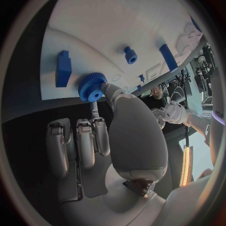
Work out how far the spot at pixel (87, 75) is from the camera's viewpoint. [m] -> About 0.101 metres
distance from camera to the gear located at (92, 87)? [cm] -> About 11.3 centimetres
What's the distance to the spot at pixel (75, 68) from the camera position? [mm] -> About 72 millimetres
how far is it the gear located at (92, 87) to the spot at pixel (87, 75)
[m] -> About 0.020 metres
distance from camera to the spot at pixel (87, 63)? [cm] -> About 7.5 centimetres
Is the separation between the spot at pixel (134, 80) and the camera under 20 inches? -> Yep
